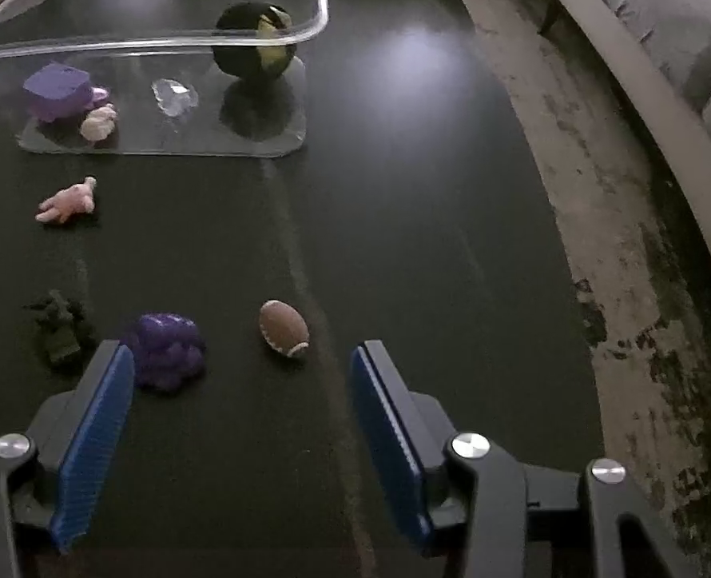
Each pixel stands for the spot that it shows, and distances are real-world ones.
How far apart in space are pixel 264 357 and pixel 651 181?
106.1 cm

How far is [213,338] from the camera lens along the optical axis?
0.788 feet

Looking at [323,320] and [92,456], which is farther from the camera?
[323,320]

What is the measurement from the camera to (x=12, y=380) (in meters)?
0.21

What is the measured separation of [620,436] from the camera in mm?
658

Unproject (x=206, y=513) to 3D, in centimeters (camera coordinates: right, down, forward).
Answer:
(-6.0, 10.2, 19.6)

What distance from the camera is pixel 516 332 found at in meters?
0.27

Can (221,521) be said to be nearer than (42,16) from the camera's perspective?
Yes

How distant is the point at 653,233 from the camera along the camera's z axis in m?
0.88

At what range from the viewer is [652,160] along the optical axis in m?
1.00

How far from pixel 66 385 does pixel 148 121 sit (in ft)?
0.56

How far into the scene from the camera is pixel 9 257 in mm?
242

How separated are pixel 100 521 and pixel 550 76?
1.30 metres

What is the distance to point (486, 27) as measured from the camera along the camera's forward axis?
1.23m

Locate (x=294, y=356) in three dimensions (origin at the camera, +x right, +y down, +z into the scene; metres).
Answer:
(-0.029, 0.034, 0.241)

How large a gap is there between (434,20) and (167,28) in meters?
0.26

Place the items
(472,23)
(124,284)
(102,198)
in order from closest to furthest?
(124,284) < (102,198) < (472,23)

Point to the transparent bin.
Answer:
(143, 42)
